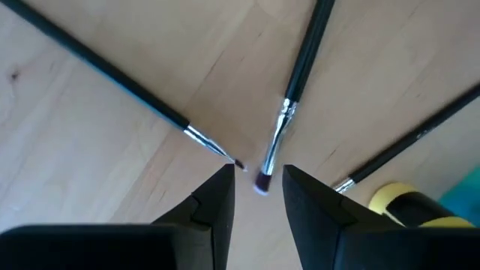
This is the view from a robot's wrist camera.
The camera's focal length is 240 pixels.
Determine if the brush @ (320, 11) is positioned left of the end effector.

No

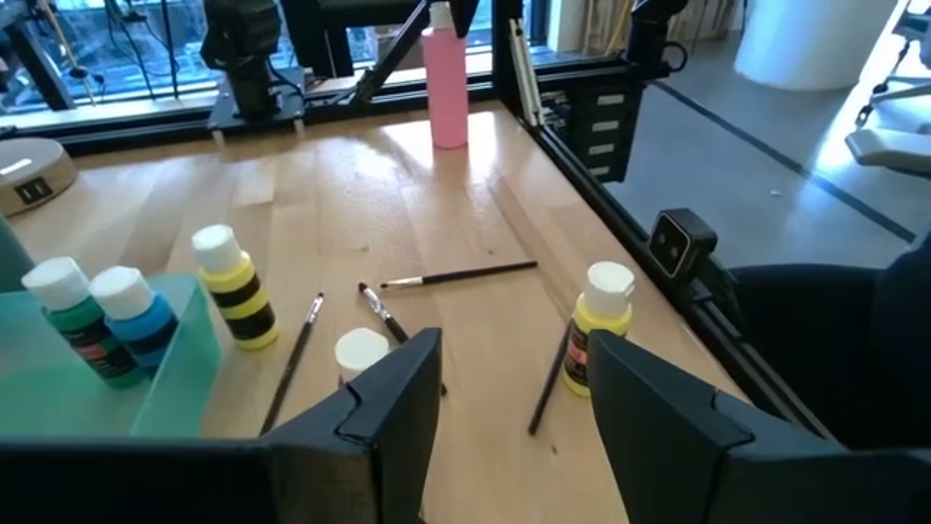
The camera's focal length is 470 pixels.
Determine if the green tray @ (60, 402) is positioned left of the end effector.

Yes

